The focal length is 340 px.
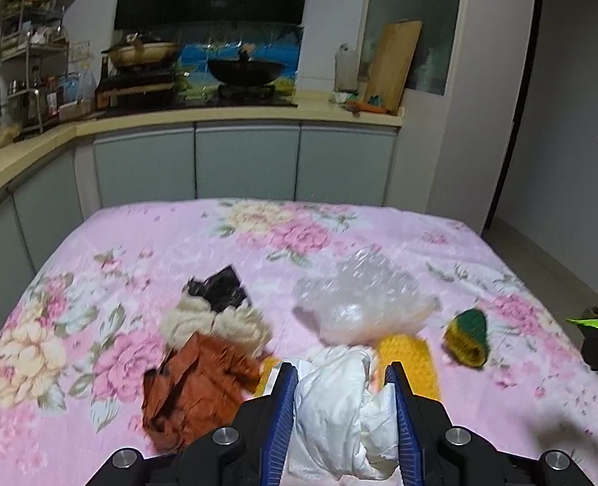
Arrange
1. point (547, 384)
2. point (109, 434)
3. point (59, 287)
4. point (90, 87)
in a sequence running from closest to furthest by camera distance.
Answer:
point (109, 434), point (547, 384), point (59, 287), point (90, 87)

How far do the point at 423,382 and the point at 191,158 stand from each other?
1.05 metres

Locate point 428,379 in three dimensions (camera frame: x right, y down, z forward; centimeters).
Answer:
(10.0, 10.4, 23.3)

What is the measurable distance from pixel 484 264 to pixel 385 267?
25.2cm

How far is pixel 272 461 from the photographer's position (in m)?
0.07

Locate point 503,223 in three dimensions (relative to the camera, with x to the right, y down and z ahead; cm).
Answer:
(156.7, -20.2, 227.3)

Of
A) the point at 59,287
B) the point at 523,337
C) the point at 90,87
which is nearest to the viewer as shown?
the point at 523,337

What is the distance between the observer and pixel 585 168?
151.9 cm

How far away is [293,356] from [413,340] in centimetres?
10.3

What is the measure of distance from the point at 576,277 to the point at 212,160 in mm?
2193

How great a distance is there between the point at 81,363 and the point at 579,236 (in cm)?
241.1

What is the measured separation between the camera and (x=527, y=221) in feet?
6.72

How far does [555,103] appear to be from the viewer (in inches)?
64.96

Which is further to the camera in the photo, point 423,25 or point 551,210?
point 551,210

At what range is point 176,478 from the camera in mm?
59

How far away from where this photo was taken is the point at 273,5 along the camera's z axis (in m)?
1.25

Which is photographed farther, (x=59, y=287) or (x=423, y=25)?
(x=423, y=25)

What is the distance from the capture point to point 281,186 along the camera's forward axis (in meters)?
1.22

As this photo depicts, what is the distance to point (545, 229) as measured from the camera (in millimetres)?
1894

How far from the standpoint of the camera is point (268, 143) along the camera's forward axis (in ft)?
3.71

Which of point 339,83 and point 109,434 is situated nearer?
point 109,434

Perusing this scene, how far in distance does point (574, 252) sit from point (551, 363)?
2064 millimetres

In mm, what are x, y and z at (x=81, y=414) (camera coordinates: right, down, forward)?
(-173, 121, 196)
